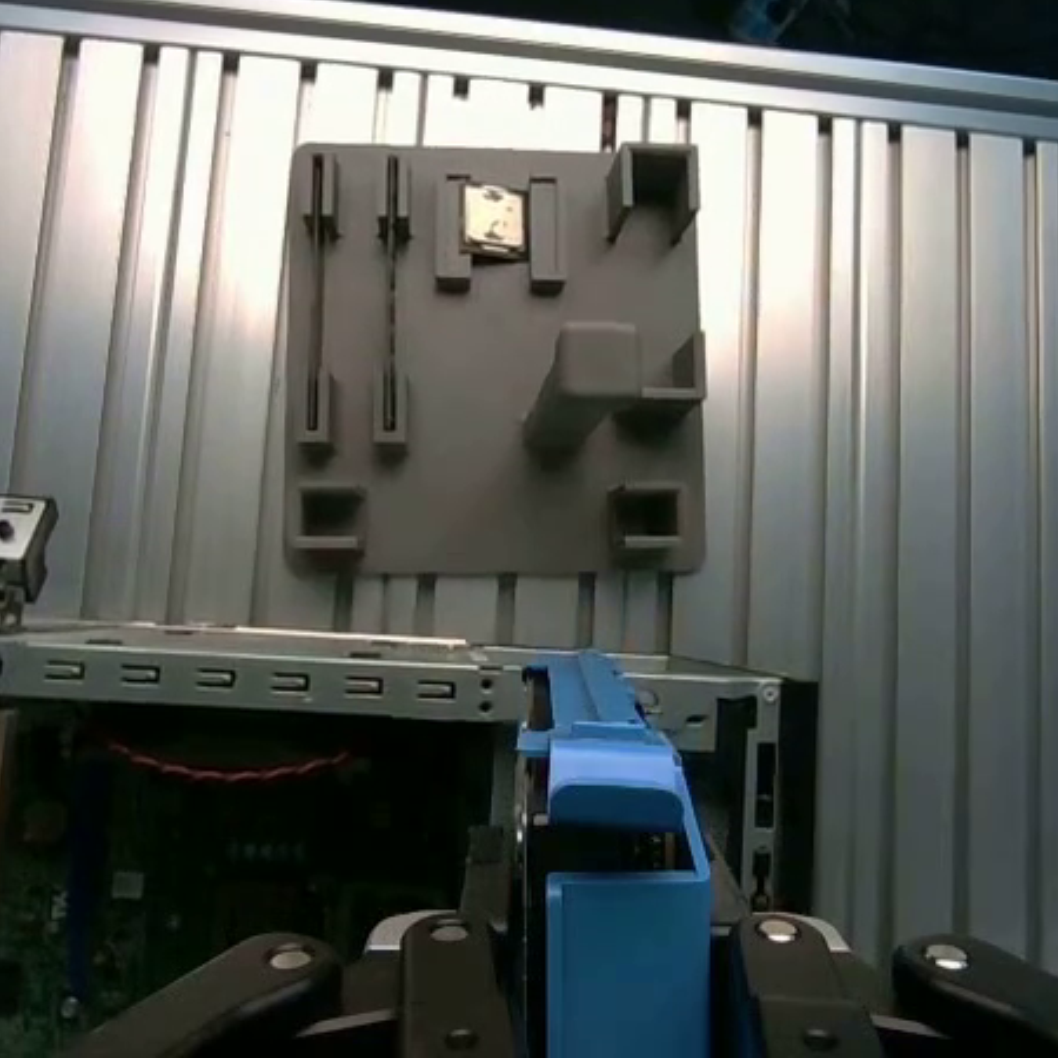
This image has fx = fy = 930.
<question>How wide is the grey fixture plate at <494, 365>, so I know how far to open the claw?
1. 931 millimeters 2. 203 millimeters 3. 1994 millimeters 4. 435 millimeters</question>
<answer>2</answer>
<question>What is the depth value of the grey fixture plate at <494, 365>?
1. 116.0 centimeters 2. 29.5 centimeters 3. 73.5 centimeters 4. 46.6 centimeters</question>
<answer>4</answer>
